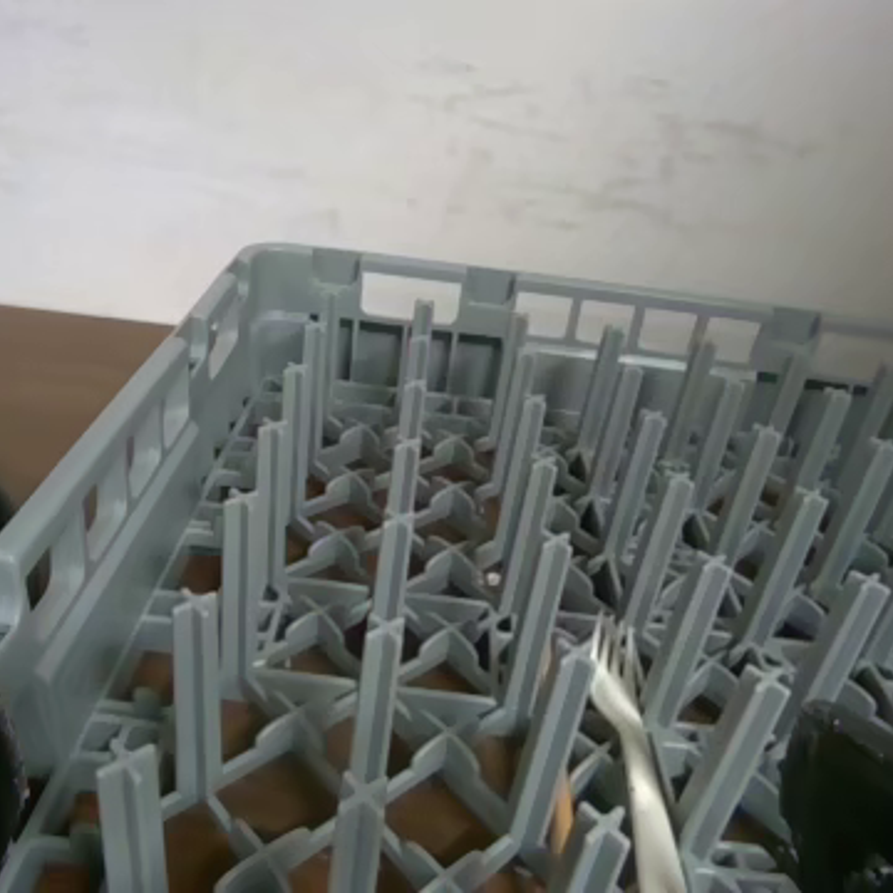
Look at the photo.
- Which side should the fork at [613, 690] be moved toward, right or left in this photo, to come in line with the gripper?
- left
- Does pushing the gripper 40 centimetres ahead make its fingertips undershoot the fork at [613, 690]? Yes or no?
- no
